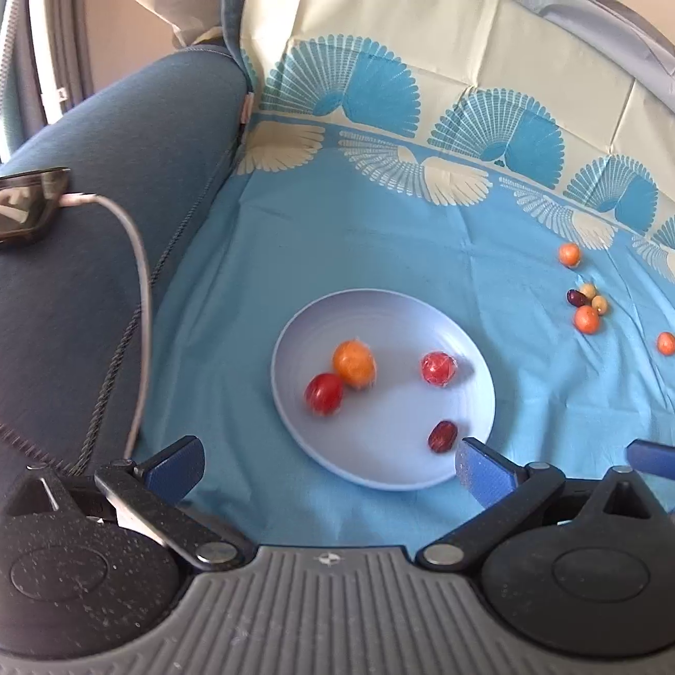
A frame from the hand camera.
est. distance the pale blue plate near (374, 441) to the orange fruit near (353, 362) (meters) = 0.07
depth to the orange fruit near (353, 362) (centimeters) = 32
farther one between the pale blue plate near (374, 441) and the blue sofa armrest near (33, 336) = pale blue plate
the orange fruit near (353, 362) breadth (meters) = 0.03
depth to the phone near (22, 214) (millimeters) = 178
